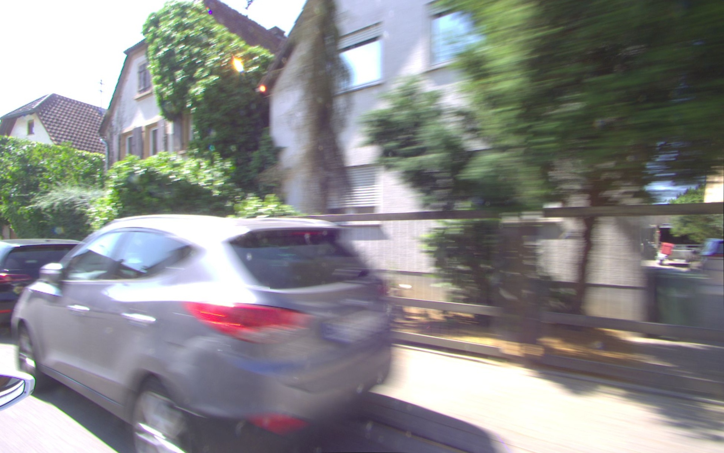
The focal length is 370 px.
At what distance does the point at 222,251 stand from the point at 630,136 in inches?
124

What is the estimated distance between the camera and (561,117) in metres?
3.19

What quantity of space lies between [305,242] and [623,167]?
2630 millimetres

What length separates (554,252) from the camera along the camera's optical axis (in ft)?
19.4

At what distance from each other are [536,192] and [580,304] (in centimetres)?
195

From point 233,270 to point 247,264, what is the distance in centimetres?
13

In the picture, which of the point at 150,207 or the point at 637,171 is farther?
the point at 150,207

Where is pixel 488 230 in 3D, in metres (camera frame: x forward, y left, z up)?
(5.63, -1.92, 0.04)

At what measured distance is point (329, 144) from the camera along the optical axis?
647cm

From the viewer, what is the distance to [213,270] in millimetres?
2152

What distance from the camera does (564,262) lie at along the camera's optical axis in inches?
229

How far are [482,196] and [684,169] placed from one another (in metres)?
3.01

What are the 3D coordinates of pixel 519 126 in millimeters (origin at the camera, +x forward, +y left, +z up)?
(3557, -1513, 990)

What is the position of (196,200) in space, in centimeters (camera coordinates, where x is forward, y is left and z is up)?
(783, 351, 67)

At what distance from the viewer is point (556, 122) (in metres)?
3.25

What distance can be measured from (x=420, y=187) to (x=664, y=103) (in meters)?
2.48

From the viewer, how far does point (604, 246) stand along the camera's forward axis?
5392mm

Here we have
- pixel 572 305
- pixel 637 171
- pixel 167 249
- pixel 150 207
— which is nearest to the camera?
pixel 167 249

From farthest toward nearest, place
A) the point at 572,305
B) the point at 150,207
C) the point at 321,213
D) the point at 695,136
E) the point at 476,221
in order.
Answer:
the point at 150,207 → the point at 321,213 → the point at 572,305 → the point at 476,221 → the point at 695,136

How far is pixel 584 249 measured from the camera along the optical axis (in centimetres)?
501

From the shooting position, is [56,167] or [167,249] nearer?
[167,249]

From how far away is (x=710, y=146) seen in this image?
9.40 feet
